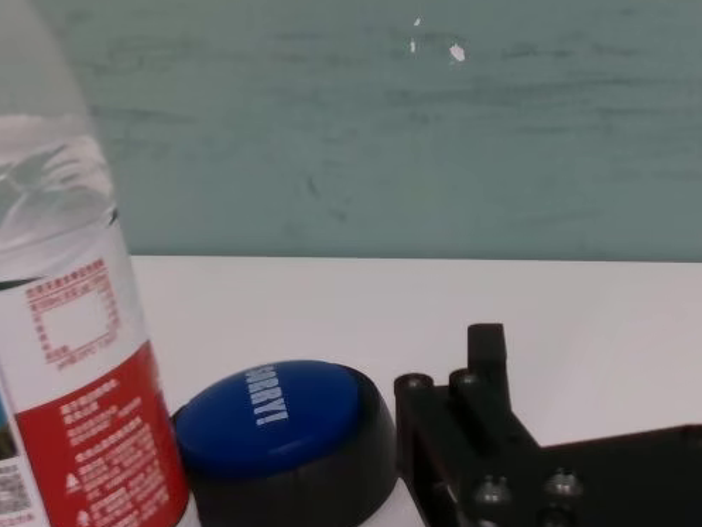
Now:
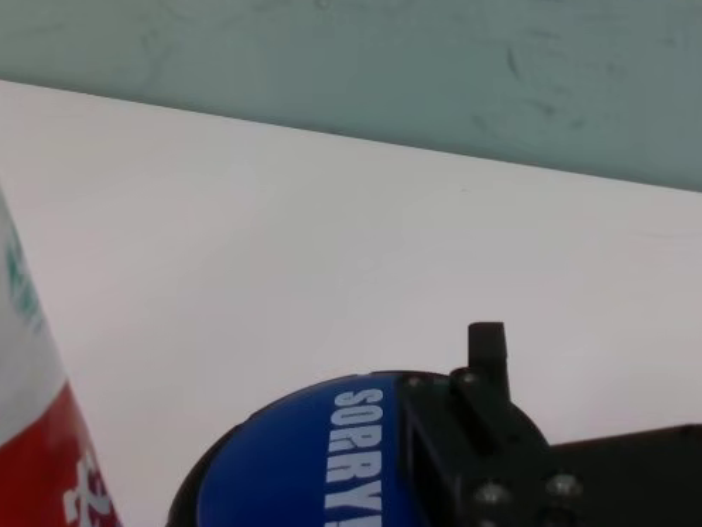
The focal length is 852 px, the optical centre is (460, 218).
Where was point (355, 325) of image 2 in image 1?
[228, 368]
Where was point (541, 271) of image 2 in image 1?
[352, 319]
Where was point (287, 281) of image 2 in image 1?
[168, 352]
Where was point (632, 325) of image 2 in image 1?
[414, 338]
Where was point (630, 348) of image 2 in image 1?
[414, 349]
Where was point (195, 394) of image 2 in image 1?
hidden
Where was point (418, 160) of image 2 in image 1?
[248, 264]
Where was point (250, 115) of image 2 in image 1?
hidden
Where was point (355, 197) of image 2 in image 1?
[205, 294]
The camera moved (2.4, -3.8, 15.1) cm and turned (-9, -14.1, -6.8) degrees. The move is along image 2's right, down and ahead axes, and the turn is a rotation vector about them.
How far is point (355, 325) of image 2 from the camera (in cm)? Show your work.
Same point in image 1: (228, 368)
Lens distortion: small
Without the rotation = (228, 368) rotated by (9, 14.1, 6.8) degrees = (437, 214)
Shift in y = 214 - 325 = -111 px
Pixels from centre = 214 - 218 = -4 px
Depth = (focal length * move down - pixels from centre * move ahead) / shift = (852 * (-3.8) - (-4) * 15.1) / (-111) = (-3237.6 - (-60.4)) / (-111) = -3177.2 / (-111) = 28.6 cm
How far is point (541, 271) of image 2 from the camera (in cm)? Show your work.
Same point in image 1: (352, 319)
Lens distortion: small
Without the rotation = (352, 319) rotated by (9, 14.1, 6.8) degrees = (560, 183)
Shift in y = 183 - 271 = -88 px
Pixels from centre = 183 - 218 = -35 px
Depth = (focal length * move down - pixels from centre * move ahead) / shift = (852 * (-3.8) - (-35) * 15.1) / (-88) = (-3237.6 - (-528.5)) / (-88) = -2709.1 / (-88) = 30.8 cm
